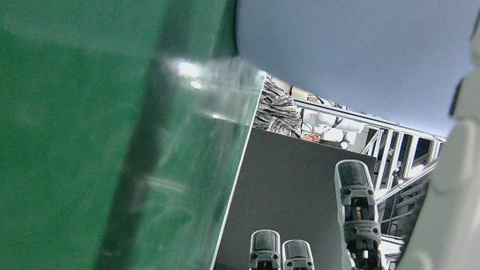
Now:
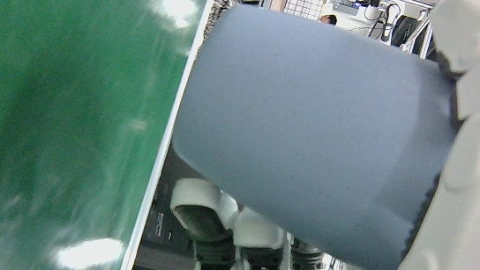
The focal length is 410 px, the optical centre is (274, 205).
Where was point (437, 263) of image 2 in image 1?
on the gripper
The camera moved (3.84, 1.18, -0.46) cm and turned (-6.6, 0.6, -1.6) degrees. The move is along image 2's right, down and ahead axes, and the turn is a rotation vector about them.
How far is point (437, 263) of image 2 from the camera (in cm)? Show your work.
In image 1: it moves with the camera, so can't triangulate
Depth by eye ≈ 6.9 cm
